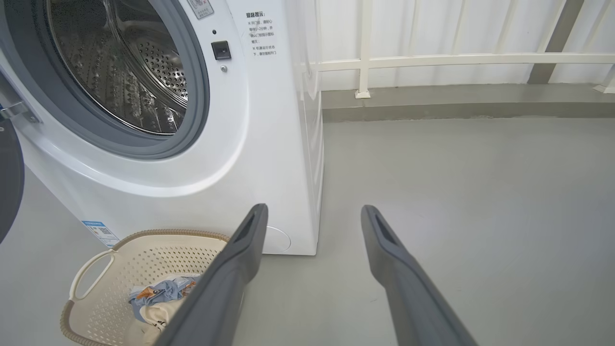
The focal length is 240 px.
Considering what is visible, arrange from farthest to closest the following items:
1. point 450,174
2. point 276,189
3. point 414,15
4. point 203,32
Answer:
point 414,15 > point 450,174 > point 276,189 > point 203,32

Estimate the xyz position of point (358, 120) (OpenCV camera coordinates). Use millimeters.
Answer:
(230, -238, 1059)

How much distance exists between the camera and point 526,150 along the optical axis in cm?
77.7

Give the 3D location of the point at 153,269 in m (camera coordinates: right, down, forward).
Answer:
(-0.349, 0.217, 0.534)

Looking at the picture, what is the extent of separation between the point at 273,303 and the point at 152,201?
1.047ft

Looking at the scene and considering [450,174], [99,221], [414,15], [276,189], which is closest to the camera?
[276,189]

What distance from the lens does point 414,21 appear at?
913 mm

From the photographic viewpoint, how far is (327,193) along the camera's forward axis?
2.344 ft

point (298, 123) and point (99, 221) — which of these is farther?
point (99, 221)

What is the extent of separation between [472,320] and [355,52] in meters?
1.00

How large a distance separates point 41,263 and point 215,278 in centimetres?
93.2

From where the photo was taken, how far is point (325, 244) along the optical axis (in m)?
0.58

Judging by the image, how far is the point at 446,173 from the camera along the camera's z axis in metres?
0.73

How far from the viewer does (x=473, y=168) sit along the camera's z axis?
736 mm

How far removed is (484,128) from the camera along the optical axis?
2.991 feet

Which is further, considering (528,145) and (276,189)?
(528,145)

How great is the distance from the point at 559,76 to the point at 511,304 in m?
1.17

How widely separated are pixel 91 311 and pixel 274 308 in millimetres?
331

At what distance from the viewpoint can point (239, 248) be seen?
0.241 ft

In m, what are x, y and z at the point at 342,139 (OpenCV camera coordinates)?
(0.143, -0.137, 0.952)

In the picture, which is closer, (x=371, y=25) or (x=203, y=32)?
(x=203, y=32)

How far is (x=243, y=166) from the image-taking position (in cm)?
39.3

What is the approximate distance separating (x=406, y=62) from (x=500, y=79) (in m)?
0.47
